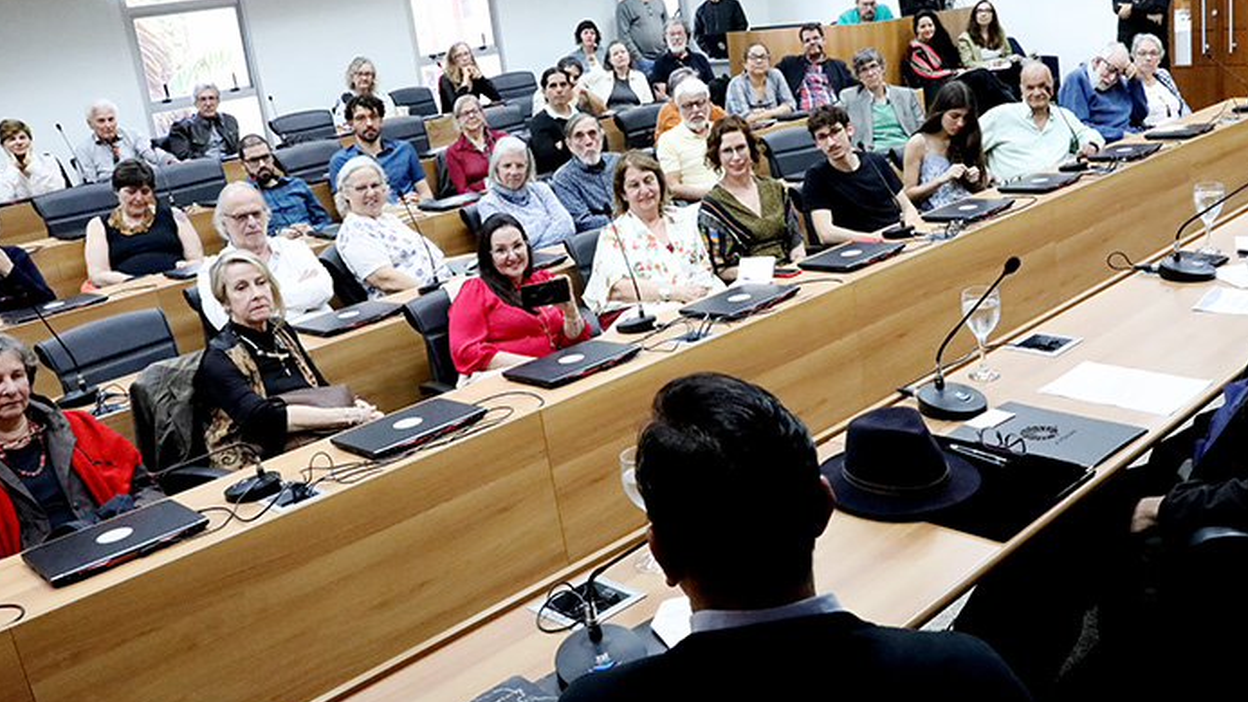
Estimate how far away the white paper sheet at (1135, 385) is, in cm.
275.0
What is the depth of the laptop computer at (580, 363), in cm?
312.1
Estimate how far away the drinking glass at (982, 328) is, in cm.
269.9
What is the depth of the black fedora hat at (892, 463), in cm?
227.3
